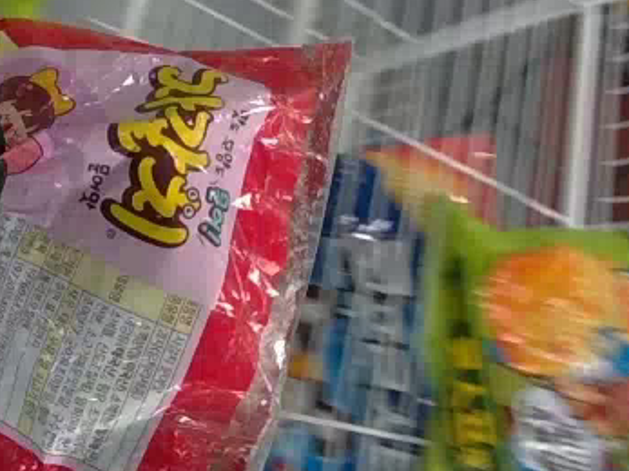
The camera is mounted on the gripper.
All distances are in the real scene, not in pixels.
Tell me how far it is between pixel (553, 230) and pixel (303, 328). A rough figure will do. Around 18cm
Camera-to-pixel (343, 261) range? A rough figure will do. Around 47cm
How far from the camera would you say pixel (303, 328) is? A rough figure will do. Around 49cm
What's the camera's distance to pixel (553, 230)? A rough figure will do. Around 41cm
